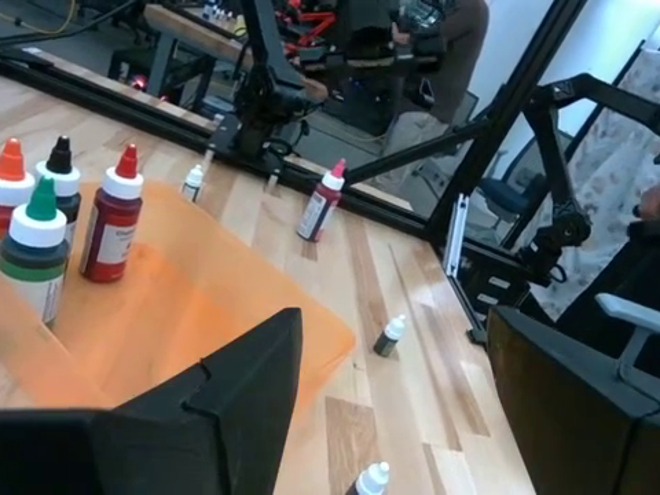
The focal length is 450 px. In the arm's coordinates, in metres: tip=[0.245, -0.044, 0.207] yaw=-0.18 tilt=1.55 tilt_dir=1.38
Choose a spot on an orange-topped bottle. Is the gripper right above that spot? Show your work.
Orange-topped bottle: at (7, 183)
Going straight down, the gripper lands: below the image
Gap right in the image ≈ -0.208 m
Gap up in the image ≈ 0.182 m
Image right, in the arm's axes = (cos(yaw), sin(yaw)) = (cos(-0.18), sin(-0.18)) = (0.984, -0.179)
Image up, in the arm's axes = (-sin(yaw), cos(yaw)) = (0.179, 0.984)
Move = gap right * image right + gap up * image up = -0.208 * (0.984, -0.179) + 0.182 * (0.179, 0.984) = (-0.172, 0.216) m
Target = tip + move = (0.245, -0.044) + (-0.172, 0.216) = (0.073, 0.172) m
Distance to move = sqrt((-0.172)^2 + 0.216^2) = 0.276 m
Lined up (within 0.02 m)? 0.276 >= 0.02, so no
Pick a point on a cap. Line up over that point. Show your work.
Cap: at (39, 224)
Going straight down, the gripper lands: below the image
Gap right in the image ≈ -0.171 m
Gap up in the image ≈ 0.156 m
Image right, in the arm's axes = (cos(yaw), sin(yaw)) = (cos(-0.18), sin(-0.18)) = (0.984, -0.179)
Image up, in the arm's axes = (-sin(yaw), cos(yaw)) = (0.179, 0.984)
Move = gap right * image right + gap up * image up = -0.171 * (0.984, -0.179) + 0.156 * (0.179, 0.984) = (-0.140, 0.184) m
Target = tip + move = (0.245, -0.044) + (-0.140, 0.184) = (0.105, 0.140) m
Distance to move = sqrt((-0.140)^2 + 0.184^2) = 0.231 m
Lined up before the move (within 0.02 m)? 0.231 >= 0.02, so no
